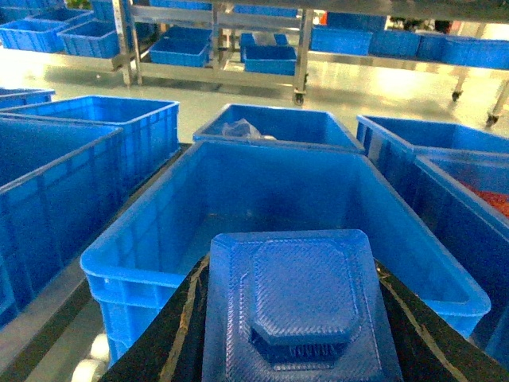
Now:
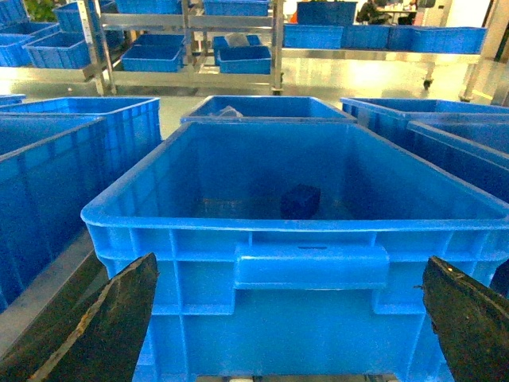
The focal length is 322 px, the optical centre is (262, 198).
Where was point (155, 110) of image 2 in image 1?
[174, 114]
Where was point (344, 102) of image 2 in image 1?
[360, 120]
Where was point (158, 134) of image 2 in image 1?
[175, 137]
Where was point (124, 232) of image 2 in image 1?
[115, 282]
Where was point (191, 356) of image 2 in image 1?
out of view
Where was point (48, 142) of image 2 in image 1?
[66, 159]
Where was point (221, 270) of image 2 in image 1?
hidden
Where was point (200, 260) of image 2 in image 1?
hidden
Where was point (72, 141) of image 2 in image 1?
[89, 155]
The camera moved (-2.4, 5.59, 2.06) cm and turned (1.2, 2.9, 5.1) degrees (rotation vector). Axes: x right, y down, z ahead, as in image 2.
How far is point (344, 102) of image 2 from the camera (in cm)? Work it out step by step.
Match in image 1: (360, 120)
Lens distortion: small
Without the rotation = (360, 120) rotated by (-1.2, -2.9, -5.1) degrees = (335, 121)
Disparity in y = 121 − 102 = 19 px
Pixels from centre = 121 − 198 = -77 px
Depth = (focal length × move down − pixels from centre × move ahead) ÷ disparity = (322 × 5.59 − (-77) × 2.06) ÷ 19 = (1799.98 − (-158.62)) ÷ 19 = 1958.6 ÷ 19 = 103.1 cm
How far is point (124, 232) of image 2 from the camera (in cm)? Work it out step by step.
Match in image 1: (115, 282)
Lens distortion: small
Without the rotation = (115, 282) rotated by (-1.2, -2.9, -5.1) degrees = (103, 305)
Disparity in y = 305 − 232 = 73 px
Pixels from centre = 305 − 198 = 107 px
Depth = (focal length × move down − pixels from centre × move ahead) ÷ disparity = (322 × 5.59 − 107 × 2.06) ÷ 73 = (1799.98 − 220.42) ÷ 73 = 1579.56 ÷ 73 = 21.6 cm
